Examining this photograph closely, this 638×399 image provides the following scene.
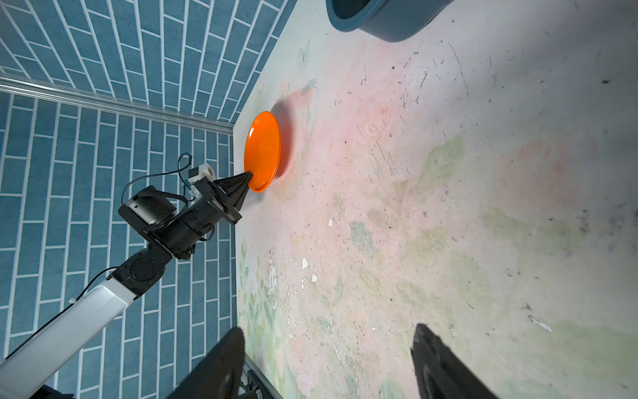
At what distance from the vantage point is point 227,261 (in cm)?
80.7

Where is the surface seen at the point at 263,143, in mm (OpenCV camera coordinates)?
(-127, -128, 473)

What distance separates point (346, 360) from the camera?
291 mm

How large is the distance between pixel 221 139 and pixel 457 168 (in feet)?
2.86

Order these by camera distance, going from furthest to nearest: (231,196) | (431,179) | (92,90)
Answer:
1. (92,90)
2. (231,196)
3. (431,179)

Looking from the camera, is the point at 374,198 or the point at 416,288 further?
the point at 374,198

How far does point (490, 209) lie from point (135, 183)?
0.88 meters

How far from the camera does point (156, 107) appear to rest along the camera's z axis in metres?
0.73

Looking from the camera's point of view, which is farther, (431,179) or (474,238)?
(431,179)

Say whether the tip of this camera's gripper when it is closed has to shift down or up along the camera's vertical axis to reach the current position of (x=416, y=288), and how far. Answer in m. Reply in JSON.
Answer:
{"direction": "down", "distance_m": 0.020}

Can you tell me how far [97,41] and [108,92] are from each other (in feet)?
0.67

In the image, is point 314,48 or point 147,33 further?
point 147,33

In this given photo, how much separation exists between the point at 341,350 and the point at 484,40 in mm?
337

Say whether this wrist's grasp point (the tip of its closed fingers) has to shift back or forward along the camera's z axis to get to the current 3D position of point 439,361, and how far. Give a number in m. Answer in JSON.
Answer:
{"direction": "back", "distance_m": 0.025}

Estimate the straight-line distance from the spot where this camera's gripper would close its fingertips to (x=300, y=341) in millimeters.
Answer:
341

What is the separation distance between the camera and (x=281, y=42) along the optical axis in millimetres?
481

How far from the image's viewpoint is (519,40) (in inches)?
5.98

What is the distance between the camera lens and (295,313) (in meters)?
0.41

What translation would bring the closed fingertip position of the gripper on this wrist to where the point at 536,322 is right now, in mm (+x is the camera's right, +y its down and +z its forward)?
(137, 17, 48)

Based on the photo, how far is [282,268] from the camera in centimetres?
45.7

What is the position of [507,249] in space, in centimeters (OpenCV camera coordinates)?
(12.7, 2.6, 15.5)

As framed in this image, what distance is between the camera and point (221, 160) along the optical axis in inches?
33.45

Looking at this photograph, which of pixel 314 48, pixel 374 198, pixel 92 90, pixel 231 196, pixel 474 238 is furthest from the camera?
pixel 92 90

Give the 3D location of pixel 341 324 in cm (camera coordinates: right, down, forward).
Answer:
(2.4, 14.5, 30.0)

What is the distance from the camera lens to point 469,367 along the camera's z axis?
6.82 inches

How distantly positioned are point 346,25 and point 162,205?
38.9 centimetres
